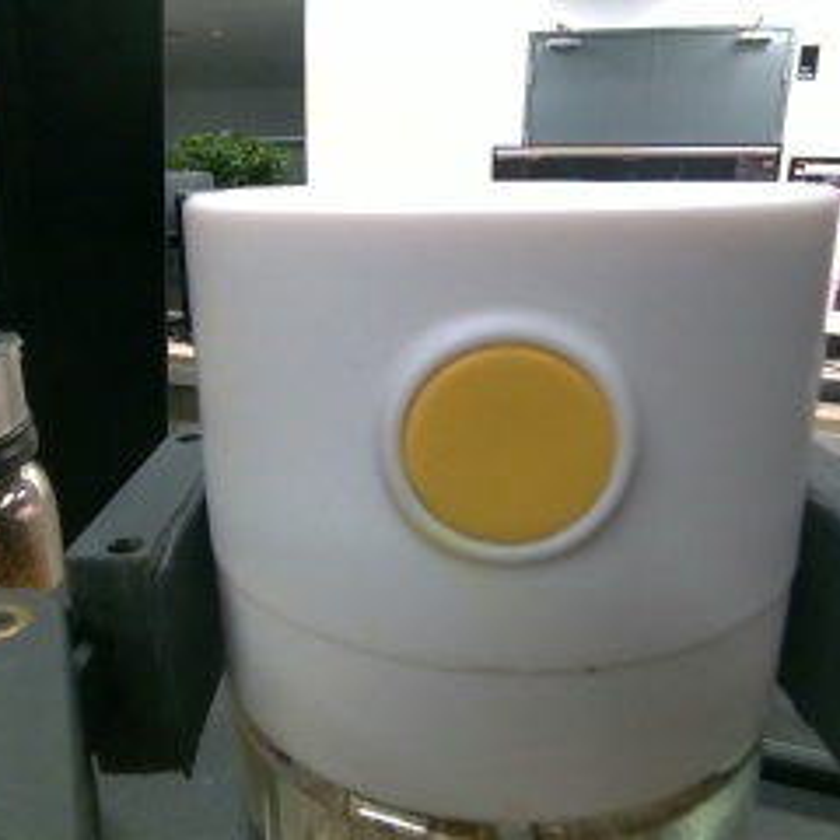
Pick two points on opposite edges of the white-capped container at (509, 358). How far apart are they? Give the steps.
True size ~ 5.5 cm
Edge pixels: (215, 516), (800, 501)
Size in the image = sqrt((800 - 215)**2 + (516 - 501)**2) = 585 px
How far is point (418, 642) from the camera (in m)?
0.064
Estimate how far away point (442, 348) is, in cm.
5.7
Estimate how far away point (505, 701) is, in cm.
6.5
